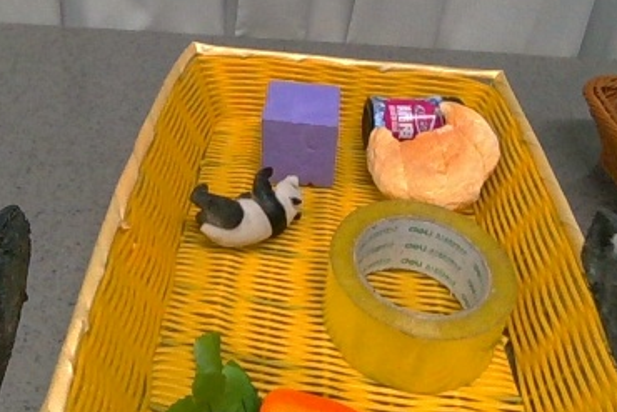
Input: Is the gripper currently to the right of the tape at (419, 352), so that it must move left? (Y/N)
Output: N.
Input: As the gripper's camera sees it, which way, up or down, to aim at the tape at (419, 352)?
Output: Down.
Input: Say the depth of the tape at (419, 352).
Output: Around 14 inches.
